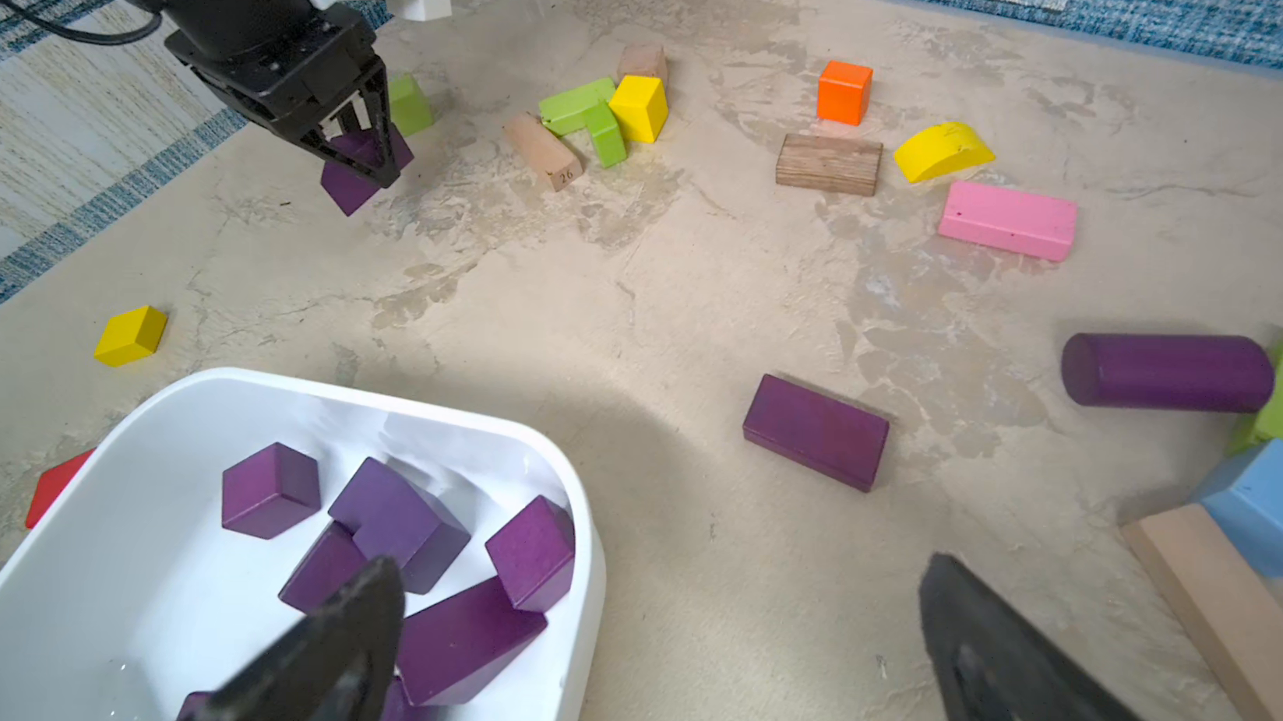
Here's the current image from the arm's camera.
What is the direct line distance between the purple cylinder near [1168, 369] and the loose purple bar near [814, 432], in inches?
About 5.6 in.
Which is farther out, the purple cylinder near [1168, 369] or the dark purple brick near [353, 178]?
That would be the dark purple brick.
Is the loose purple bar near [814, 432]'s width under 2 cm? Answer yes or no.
No.
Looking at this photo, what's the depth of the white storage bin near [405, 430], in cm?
Somewhere near 23.7 cm.
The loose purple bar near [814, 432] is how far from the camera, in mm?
238 mm, roughly.
